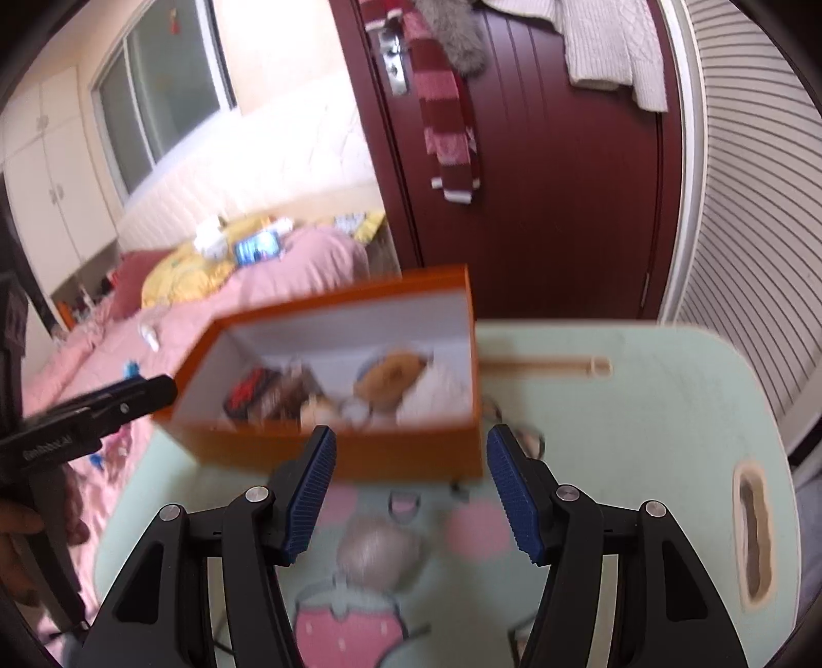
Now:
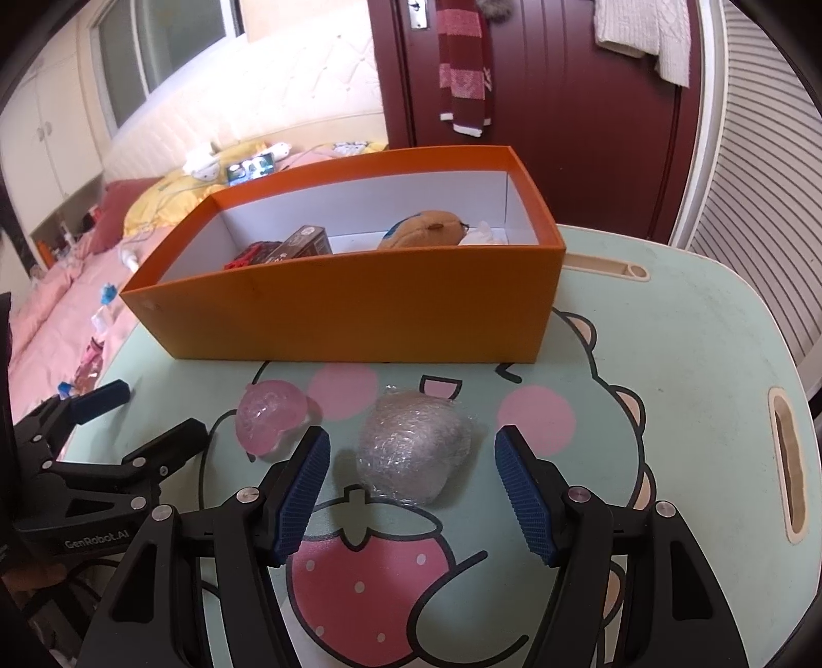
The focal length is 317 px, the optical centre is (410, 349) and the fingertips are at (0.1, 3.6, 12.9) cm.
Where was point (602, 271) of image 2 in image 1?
[562, 375]
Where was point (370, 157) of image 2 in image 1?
[344, 286]
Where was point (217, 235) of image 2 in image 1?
[225, 350]
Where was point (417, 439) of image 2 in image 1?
[381, 549]
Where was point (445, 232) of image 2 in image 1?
[404, 377]
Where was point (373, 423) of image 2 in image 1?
[349, 536]
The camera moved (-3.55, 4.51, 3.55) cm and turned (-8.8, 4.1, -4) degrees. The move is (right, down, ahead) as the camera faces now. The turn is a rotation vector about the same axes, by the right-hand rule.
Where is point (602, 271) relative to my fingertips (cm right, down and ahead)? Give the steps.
Same point in image 1: (562, 375)
Lens distortion: too large to triangulate
Depth ~ 18.5 cm
Right of the camera ~ 13.3 cm
Down from the camera ~ -5.5 cm
From the fingertips = (right, down, depth) - fingertips = (13.3, -5.5, 18.5) - (0.1, 3.6, 12.9) = (13.2, -9.1, 5.6) cm
Between the fingers? no
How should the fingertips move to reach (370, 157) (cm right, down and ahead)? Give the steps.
Same point in image 1: (344, 286)
Lens distortion: too large to triangulate
Depth ~ 18.4 cm
Right of the camera ~ -2.7 cm
Down from the camera ~ -13.0 cm
From the fingertips = (right, down, depth) - fingertips = (-2.7, -13.0, 18.4) - (0.1, 3.6, 12.9) = (-2.8, -16.6, 5.5) cm
Between the fingers? no
